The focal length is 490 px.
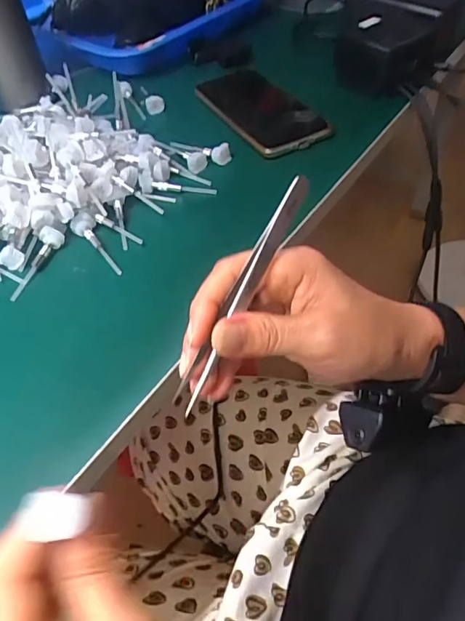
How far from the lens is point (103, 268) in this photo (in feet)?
1.226

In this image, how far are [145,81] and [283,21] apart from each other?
21.8 cm

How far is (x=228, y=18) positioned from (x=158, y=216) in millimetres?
351

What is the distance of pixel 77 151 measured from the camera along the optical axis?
407 millimetres

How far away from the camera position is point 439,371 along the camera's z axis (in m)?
0.292

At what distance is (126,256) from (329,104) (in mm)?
325

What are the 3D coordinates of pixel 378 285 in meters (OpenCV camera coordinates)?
(0.532, -0.092, 1.794)

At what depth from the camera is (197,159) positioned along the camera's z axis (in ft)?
1.447

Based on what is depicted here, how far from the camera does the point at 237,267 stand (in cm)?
25.4

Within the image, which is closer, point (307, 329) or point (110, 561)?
point (110, 561)

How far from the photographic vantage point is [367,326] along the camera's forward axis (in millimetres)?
254

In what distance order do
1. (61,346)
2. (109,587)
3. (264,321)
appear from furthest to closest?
(61,346), (264,321), (109,587)

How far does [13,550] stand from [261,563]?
0.939 feet

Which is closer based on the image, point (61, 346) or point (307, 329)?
point (307, 329)

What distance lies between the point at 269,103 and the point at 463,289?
30.29 inches

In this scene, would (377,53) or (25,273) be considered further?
(377,53)

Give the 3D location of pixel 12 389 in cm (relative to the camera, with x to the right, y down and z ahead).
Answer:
(-14.5, 5.2, 32.4)

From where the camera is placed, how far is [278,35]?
2.192 ft

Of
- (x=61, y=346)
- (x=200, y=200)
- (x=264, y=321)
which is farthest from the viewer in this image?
(x=200, y=200)

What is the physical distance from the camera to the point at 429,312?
11.61 inches

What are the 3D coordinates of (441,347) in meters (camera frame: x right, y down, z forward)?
(0.123, 0.022, 0.290)

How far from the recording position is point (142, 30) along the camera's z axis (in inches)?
25.47

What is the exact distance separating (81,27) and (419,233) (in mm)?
1257
